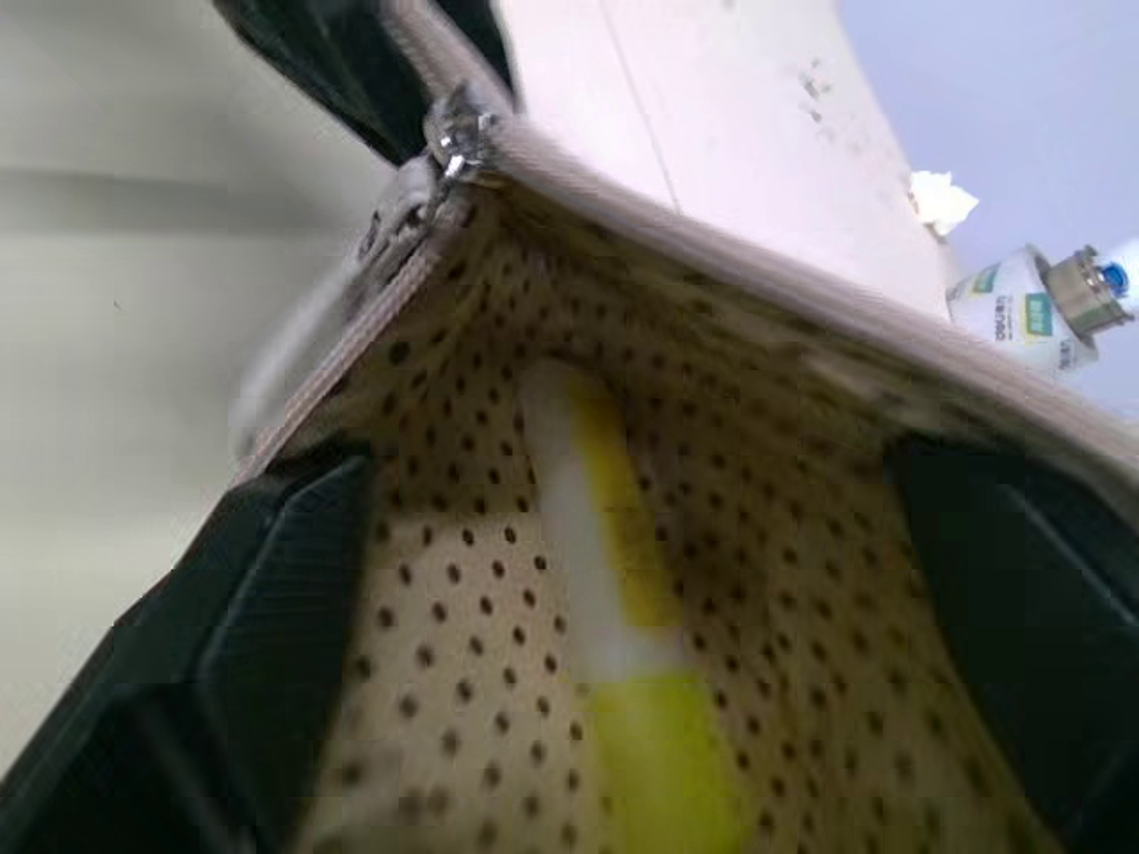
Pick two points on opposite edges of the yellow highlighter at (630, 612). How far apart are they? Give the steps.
Actual size: about 2.0 cm
Endpoints: (570, 626), (674, 603)
Size in the image = sqrt((674 - 570)^2 + (626 - 603)^2) = 107 px
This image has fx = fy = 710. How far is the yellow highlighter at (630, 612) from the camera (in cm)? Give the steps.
Depth = focal length * actual size / size in the image = 710 * 2.0 / 107 = 13.3 cm
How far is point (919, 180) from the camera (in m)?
0.568
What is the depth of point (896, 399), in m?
0.079
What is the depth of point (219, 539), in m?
0.067
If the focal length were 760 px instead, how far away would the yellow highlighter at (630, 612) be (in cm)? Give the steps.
Depth = focal length * actual size / size in the image = 760 * 2.0 / 107 = 14.2 cm
